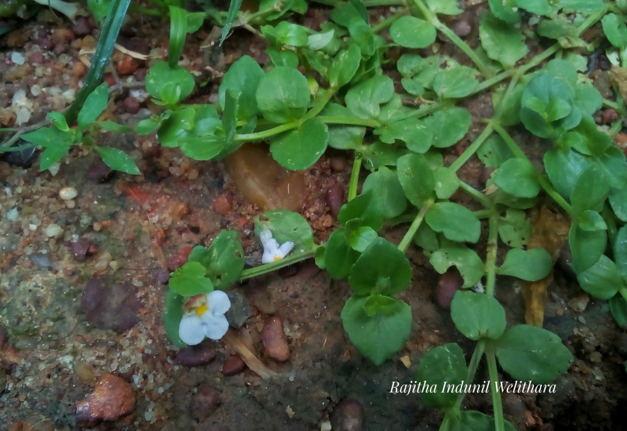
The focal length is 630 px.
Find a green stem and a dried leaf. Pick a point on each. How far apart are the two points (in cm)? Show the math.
Green stem: pixel (539, 176), depth ≈ 12.7 cm
Dried leaf: pixel (554, 244), depth ≈ 12.8 cm
Gap across the image ≈ 1.4 cm
Depth gap = 12.8 − 12.7 = 0.1 cm
Distance = √(gap across the image² + depth gap²) = √(1.4² + 0.1²) = 1.4 cm
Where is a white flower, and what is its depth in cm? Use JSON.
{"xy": [206, 319], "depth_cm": 11.7}
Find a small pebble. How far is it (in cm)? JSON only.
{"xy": [106, 401], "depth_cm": 11.6}
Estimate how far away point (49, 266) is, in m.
0.125
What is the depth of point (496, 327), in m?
0.118
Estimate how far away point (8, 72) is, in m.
0.141
